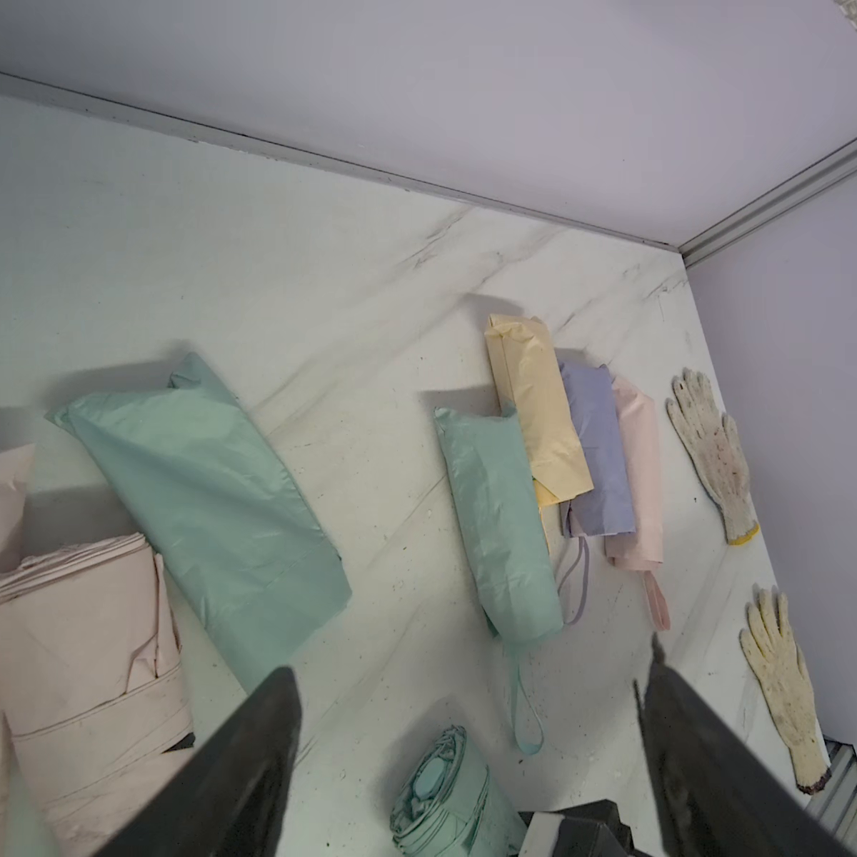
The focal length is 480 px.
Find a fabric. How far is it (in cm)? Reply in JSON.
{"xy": [199, 477], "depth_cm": 28.6}
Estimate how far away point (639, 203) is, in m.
0.631
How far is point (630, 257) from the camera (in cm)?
65.9
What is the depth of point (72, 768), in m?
0.205
